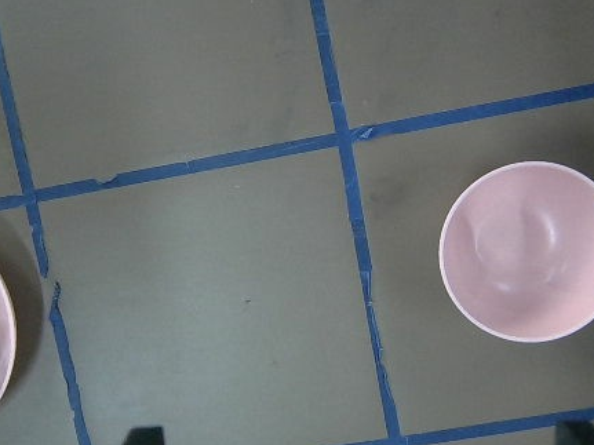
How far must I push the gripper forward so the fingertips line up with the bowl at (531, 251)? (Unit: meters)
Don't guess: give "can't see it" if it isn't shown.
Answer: 0.297 m
